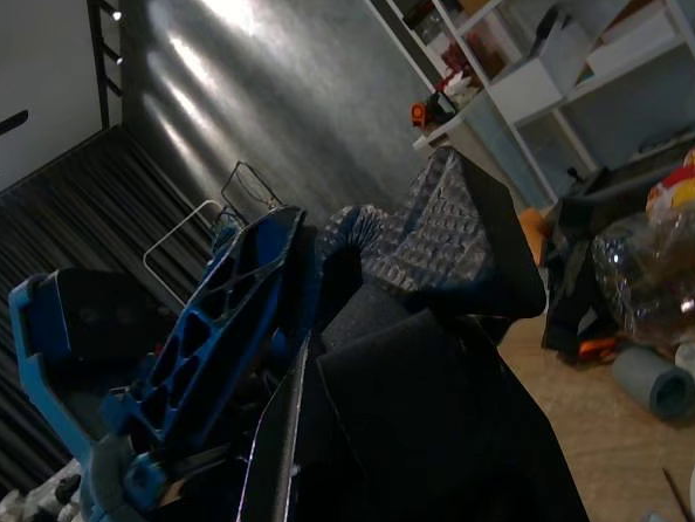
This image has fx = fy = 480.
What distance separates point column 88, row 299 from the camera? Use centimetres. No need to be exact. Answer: 18
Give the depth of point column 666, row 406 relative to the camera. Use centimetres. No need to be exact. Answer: 28
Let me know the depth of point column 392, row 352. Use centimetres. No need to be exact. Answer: 6
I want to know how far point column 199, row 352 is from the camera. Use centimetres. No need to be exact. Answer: 11
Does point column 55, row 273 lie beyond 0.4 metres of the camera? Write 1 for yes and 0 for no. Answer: 0
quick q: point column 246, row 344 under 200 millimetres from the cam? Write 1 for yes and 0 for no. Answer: 1
